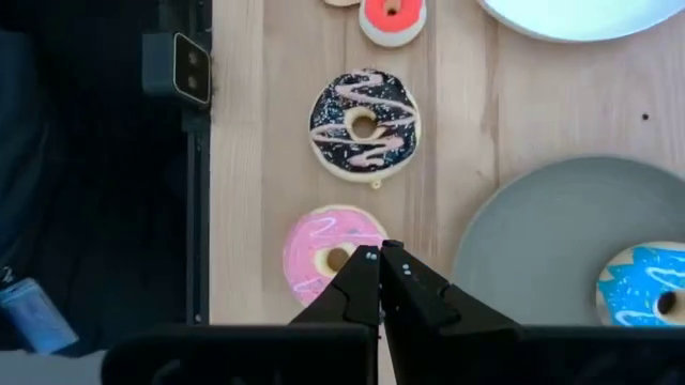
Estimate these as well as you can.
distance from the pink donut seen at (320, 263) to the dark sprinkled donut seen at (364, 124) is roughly 10.6 centimeters
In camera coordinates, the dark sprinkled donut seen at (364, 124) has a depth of 25.2 centimeters.
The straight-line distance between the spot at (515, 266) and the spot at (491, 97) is 13.0 centimeters.
